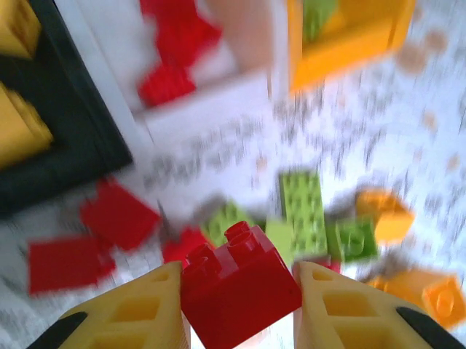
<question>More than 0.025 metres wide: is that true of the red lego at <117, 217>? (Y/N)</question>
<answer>Y</answer>
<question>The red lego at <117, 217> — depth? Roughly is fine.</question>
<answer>0.18 metres</answer>
